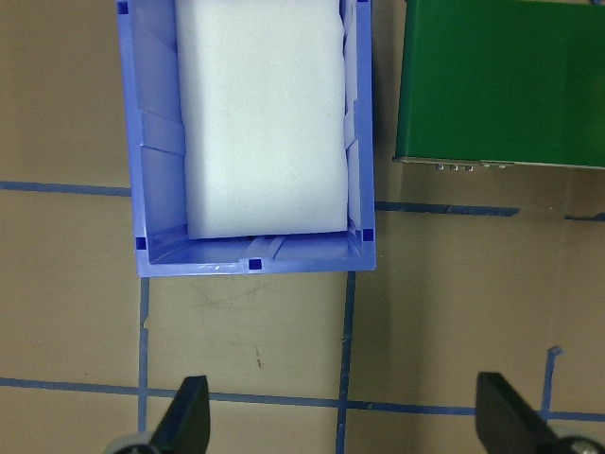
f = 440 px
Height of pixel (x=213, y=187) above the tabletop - 1.5 inches.
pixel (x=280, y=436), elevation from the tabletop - 0.0 inches.
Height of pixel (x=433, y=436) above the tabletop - 0.0 inches.
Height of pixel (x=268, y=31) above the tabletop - 1.4 inches.
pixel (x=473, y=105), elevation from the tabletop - 2.8 inches.
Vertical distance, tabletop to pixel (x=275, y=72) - 1.4 inches.
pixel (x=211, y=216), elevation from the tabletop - 1.5 inches.
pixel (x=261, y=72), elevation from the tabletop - 1.4 inches.
